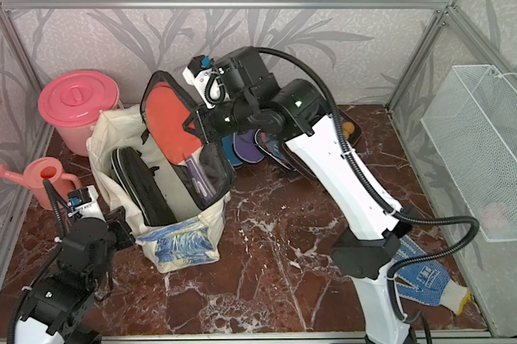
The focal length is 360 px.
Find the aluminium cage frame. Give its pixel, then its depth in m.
(41, 114), 0.966 m
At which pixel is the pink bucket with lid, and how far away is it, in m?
(65, 100), 0.989 m
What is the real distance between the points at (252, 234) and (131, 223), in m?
0.333
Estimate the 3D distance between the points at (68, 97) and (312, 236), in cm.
74.8
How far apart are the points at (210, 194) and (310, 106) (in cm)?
29.4
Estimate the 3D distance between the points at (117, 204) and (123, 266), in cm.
20.4
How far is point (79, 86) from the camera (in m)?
1.009
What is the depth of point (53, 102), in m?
0.981
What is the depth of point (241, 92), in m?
0.542
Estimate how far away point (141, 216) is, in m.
0.781
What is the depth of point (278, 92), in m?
0.510
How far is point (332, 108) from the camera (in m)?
0.499
